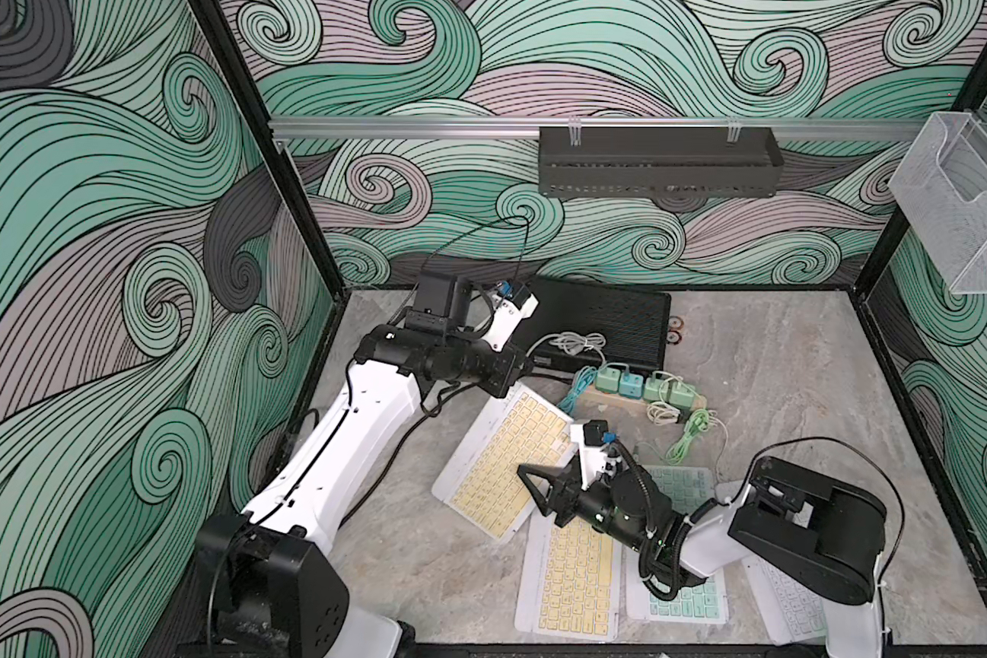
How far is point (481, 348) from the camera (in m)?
0.69
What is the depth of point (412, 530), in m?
0.89
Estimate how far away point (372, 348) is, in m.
0.56
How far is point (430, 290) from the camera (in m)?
0.63
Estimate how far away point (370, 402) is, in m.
0.51
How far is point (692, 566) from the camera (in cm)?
67.1
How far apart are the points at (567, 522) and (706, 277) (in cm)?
70.6
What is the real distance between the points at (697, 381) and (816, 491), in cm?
55.0
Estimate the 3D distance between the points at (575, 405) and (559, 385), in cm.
6.5
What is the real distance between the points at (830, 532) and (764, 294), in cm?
81.7
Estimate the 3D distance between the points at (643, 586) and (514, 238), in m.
0.74
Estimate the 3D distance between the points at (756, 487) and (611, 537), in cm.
25.9
